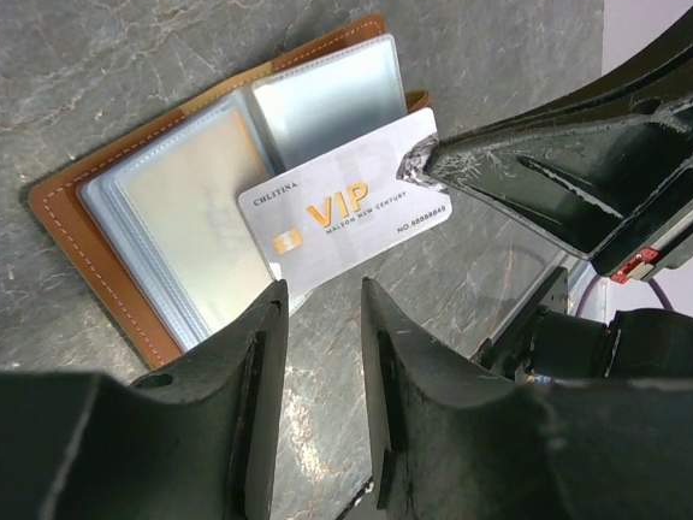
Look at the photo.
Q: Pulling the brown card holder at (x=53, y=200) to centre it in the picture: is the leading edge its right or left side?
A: right
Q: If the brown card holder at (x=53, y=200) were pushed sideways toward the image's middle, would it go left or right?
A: right
